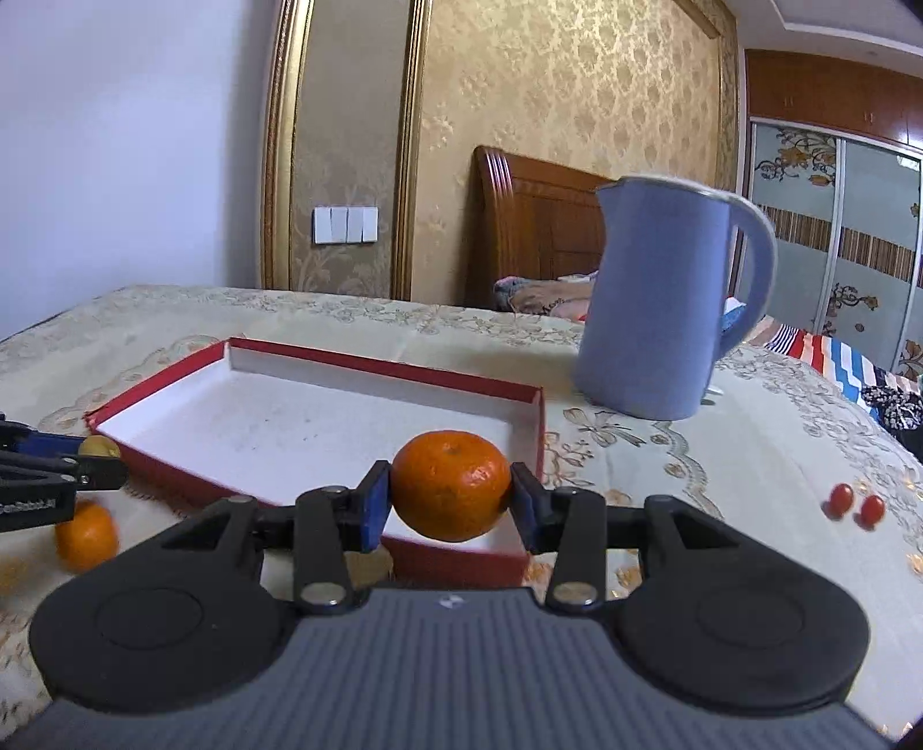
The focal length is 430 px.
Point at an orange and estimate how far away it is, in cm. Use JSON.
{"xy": [450, 477], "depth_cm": 12.0}
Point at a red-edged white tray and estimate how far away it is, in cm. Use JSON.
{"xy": [264, 420], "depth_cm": 32.9}
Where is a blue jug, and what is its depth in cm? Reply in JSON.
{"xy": [652, 345], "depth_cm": 37.2}
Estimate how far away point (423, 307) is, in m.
0.669
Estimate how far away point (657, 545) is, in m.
0.069
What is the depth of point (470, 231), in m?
1.297
